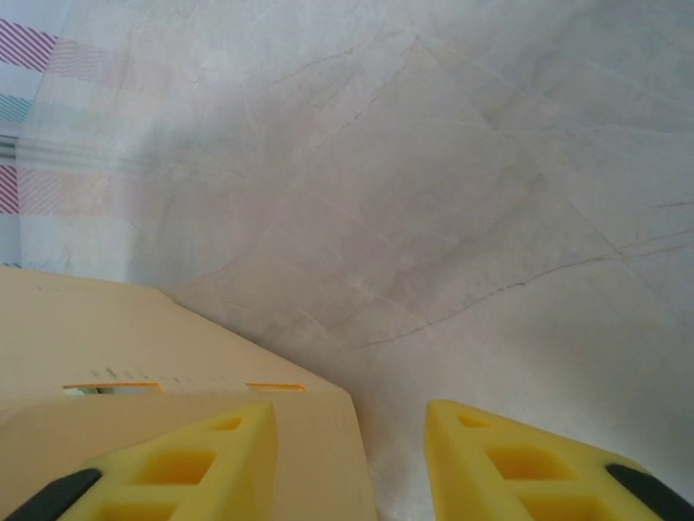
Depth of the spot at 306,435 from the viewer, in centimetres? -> 12.7
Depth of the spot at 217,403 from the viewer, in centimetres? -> 11.6
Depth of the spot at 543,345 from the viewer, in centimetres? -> 10.4
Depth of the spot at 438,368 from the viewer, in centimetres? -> 12.6
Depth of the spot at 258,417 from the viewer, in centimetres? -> 8.2
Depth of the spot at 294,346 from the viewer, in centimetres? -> 17.5
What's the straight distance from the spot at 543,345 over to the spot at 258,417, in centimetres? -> 7.0
